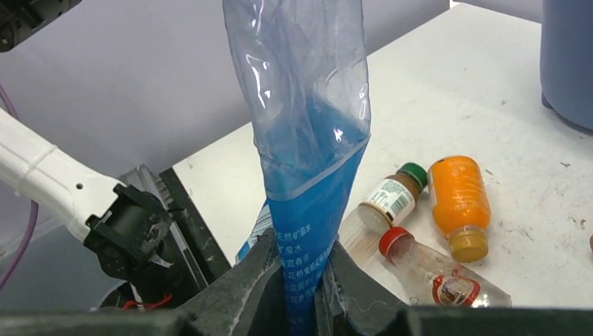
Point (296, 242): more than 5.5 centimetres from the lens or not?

yes

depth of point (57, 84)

Its depth is about 64.9 centimetres.

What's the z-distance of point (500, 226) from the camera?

Its depth is about 48.4 centimetres.

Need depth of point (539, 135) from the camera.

Estimated at 57.2 centimetres.

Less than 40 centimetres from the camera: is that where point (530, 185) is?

no

